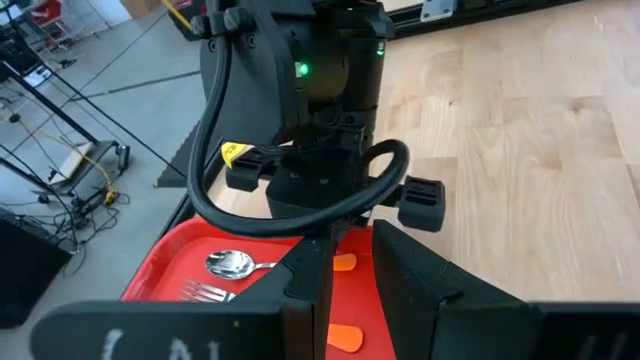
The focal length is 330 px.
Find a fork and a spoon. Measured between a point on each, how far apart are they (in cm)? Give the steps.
Fork: at (198, 293), depth ≈ 37.2 cm
Spoon: at (232, 265), depth ≈ 35.8 cm
Offset in the image plane ≈ 5.6 cm
Depth offset = 37.2 − 35.8 = 1.4 cm
Total distance = √(offset in the image plane² + depth offset²) = √(5.6² + 1.4²) = 5.8 cm
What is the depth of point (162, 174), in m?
2.334
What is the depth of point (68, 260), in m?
2.085
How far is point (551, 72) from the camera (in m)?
0.389
